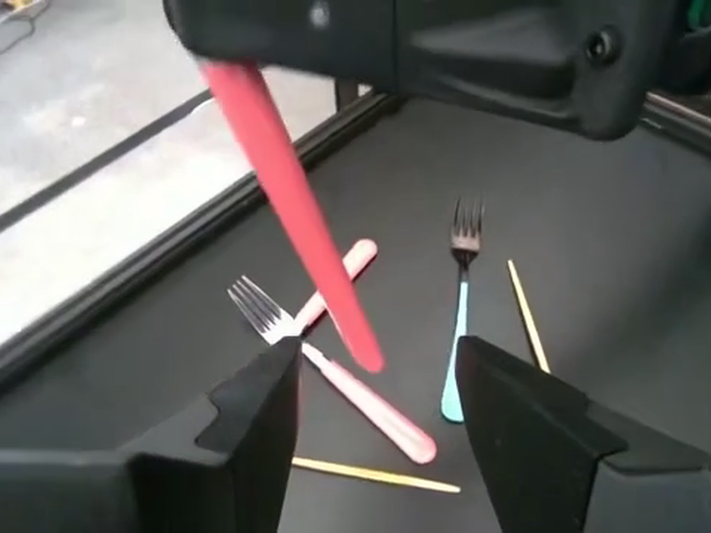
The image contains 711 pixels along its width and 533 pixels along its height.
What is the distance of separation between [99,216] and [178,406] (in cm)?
137.2

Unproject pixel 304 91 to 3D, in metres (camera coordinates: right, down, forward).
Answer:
(-0.199, -0.675, 1.844)

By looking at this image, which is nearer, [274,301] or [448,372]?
[448,372]

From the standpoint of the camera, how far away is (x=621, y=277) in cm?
40.1

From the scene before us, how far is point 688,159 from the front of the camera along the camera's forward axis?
1.555 feet

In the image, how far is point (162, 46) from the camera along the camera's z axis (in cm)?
203.7

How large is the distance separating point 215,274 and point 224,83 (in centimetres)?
34.4

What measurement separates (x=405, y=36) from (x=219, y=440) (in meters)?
0.068

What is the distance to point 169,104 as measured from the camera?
181.4 cm

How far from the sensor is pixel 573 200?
17.64 inches

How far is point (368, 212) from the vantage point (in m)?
0.445

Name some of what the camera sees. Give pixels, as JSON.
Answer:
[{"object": "light-blue fork", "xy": [461, 333]}]

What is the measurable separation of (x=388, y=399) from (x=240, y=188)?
0.771ft

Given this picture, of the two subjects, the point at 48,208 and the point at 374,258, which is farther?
the point at 48,208

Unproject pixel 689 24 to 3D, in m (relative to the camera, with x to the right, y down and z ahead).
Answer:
(0.053, -0.038, 0.078)

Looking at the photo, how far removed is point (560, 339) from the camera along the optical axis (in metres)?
0.372

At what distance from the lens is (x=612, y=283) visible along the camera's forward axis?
0.399 metres

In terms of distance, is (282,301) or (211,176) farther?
(211,176)
